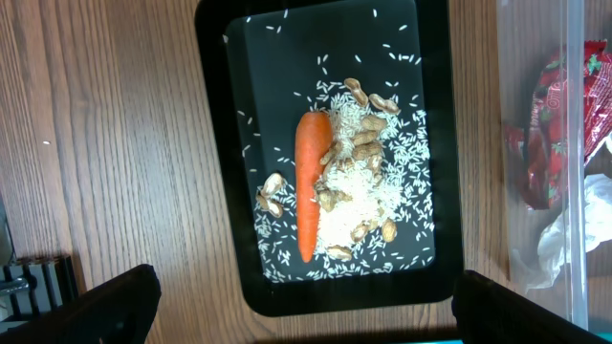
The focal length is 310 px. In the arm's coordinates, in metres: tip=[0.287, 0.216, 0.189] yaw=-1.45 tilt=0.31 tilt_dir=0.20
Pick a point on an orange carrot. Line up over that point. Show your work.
Orange carrot: pixel (309, 182)
Where the gripper would land: (311, 184)
Offset right in the picture ≈ -0.002 m
Offset up in the picture ≈ 0.001 m
Picture right, in the arm's axes = (cos(yaw), sin(yaw)) = (cos(-1.45), sin(-1.45)) = (0.121, -0.993)
Picture up, in the arm's axes = (-sin(yaw), cos(yaw)) = (0.993, 0.121)
Move = offset right * picture right + offset up * picture up = -0.002 * (0.121, -0.993) + 0.001 * (0.993, 0.121) = (0.001, 0.002) m
Goal = tip + move = (0.287, 0.216) + (0.001, 0.002) = (0.288, 0.218) m
Distance to move = sqrt(0.001^2 + 0.002^2) = 0.002 m
Lined up already (within 0.02 m)? 0.002 < 0.02, so yes
